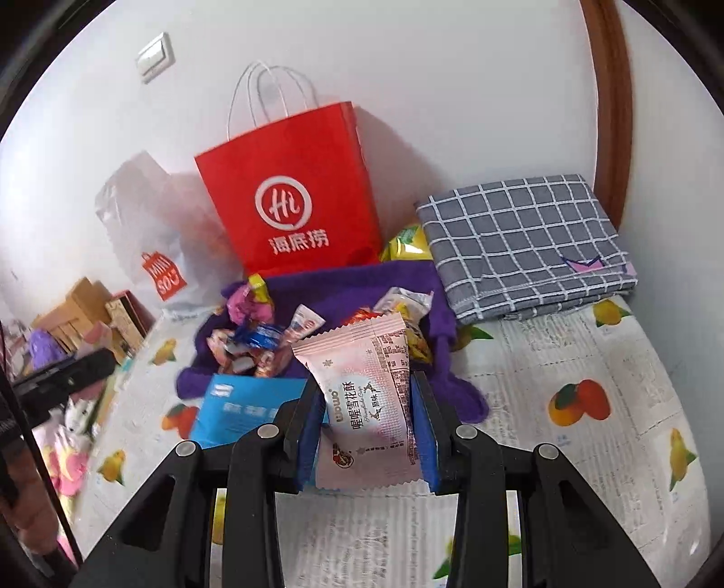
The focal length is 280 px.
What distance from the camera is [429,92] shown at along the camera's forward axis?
12.91 inches

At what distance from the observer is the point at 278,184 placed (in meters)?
0.337

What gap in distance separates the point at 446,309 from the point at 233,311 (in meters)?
0.287

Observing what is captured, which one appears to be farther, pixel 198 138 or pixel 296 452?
pixel 198 138

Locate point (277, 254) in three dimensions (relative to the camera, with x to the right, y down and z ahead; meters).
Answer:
(-0.144, -0.085, 0.420)

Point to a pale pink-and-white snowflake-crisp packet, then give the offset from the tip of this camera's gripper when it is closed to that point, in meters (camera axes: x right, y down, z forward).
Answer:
(367, 398), offset (-0.001, -0.001, -0.024)

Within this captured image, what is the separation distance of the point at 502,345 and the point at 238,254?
0.418 meters

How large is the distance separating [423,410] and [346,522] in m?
0.183

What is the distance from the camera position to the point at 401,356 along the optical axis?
117 mm

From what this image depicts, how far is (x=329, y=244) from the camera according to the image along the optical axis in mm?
400

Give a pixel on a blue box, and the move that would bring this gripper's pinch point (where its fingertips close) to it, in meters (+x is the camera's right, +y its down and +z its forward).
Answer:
(245,407), offset (-0.116, 0.057, 0.103)

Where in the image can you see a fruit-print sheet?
[588,452]

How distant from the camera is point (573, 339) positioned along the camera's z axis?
0.906 ft

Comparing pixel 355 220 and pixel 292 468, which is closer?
pixel 292 468

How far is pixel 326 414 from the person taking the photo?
10.6cm

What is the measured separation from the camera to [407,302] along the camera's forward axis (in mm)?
355

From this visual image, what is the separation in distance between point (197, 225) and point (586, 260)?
0.626 metres

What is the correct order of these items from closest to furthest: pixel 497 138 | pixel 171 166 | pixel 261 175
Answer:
pixel 261 175 < pixel 497 138 < pixel 171 166

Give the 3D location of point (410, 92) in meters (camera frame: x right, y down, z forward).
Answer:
(0.065, -0.331, 0.331)

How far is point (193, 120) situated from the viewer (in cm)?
34.3
